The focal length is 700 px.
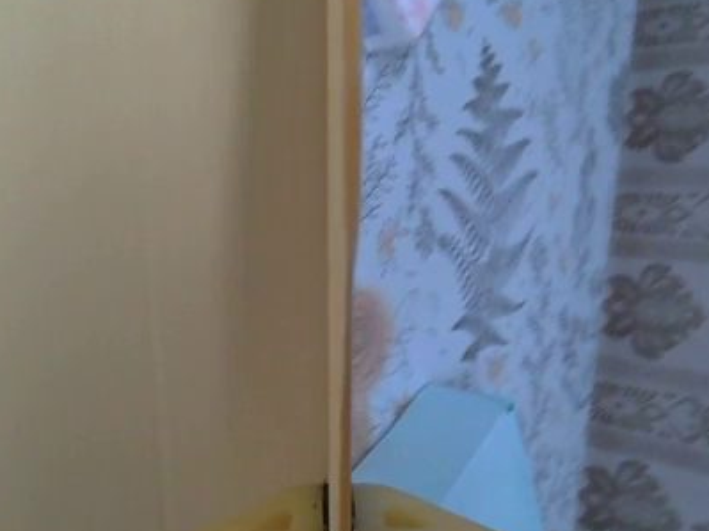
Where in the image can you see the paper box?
[59, 173]

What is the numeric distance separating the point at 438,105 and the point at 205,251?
0.657 feet

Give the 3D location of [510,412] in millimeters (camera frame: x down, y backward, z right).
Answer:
(62, -297, 66)

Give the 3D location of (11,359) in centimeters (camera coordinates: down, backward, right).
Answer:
(2.0, -14.5, -7.3)

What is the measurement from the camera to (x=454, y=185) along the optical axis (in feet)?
1.064

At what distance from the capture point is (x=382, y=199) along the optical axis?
11.14 inches

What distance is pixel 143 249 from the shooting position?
0.134 m

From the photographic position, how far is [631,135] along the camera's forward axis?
52.6cm

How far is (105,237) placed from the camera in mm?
135

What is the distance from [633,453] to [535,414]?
0.130 m

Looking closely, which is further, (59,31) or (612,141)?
(612,141)

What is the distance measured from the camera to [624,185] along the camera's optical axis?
1.719ft

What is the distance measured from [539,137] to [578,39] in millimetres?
80

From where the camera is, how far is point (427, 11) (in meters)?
0.247

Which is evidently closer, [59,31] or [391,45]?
[59,31]

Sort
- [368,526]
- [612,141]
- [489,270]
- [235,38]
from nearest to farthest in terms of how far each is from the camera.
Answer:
[368,526]
[235,38]
[489,270]
[612,141]

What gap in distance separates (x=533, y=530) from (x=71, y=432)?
0.796 feet

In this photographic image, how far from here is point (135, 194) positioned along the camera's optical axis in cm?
13.3
